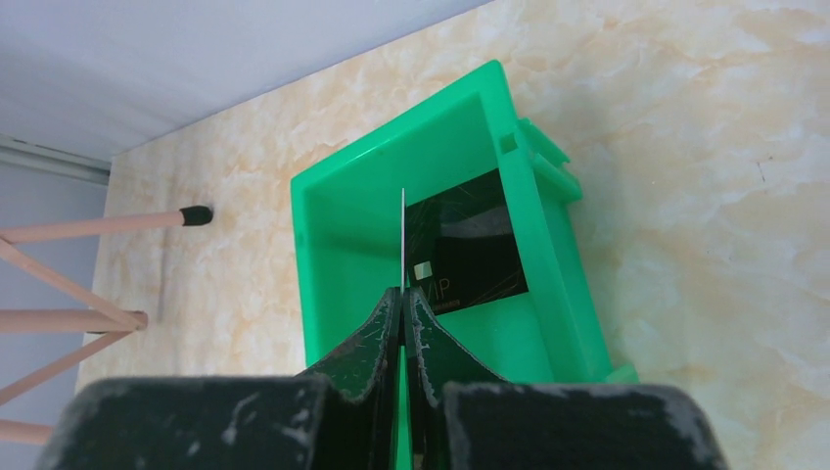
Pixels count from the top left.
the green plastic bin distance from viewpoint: 21.8 cm
